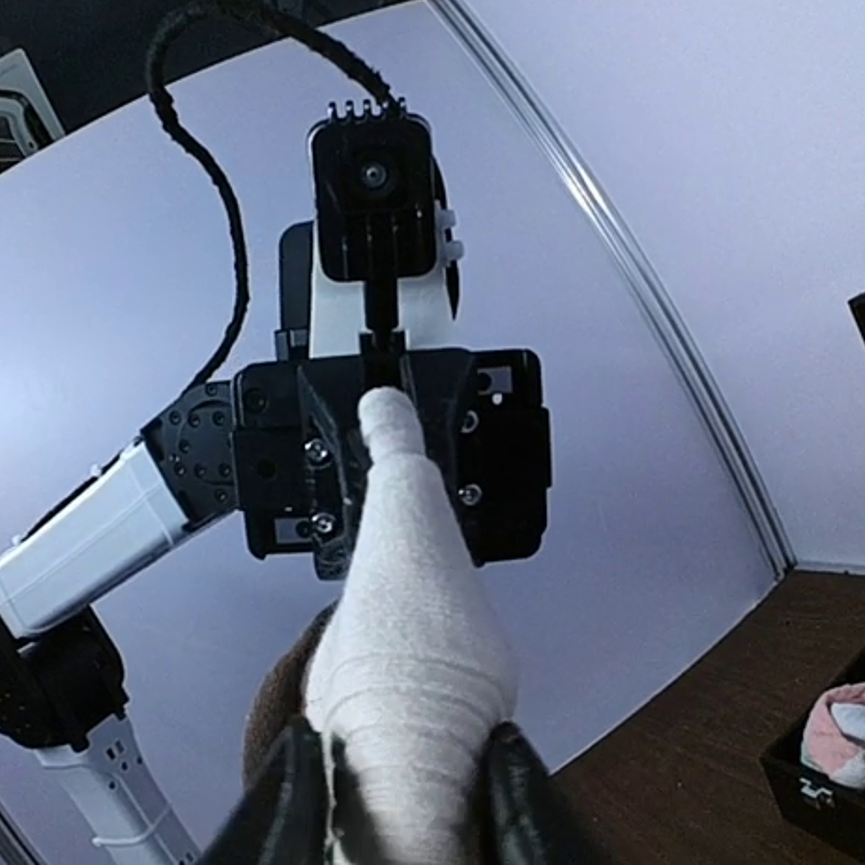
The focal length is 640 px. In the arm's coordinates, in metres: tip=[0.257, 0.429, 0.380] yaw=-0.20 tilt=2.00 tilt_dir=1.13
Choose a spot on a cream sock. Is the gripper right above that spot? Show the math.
Cream sock: at (412, 678)
Spot straight below the gripper: (401, 750)
Error right in the picture ≈ 0.009 m
Error up in the picture ≈ -0.011 m, ignoring height (the point only appears above the landing spot because of the viewpoint)
Picture right, in the arm's axes = (cos(yaw), sin(yaw)) = (cos(-0.20), sin(-0.20)) = (0.980, -0.199)
Picture up, in the arm's axes = (-sin(yaw), cos(yaw)) = (0.199, 0.980)
Move = error right · picture right + error up · picture up = 0.009 · (0.980, -0.199) + (-0.011) · (0.199, 0.980) = (0.007, -0.013) m
Goal = tip + move = (0.257, 0.429) + (0.007, -0.013) = (0.264, 0.416) m
Length of the move = √(0.007² + (-0.013)²) = 0.015 m
Lined up (within 0.02 m)? 0.015 < 0.02, so yes
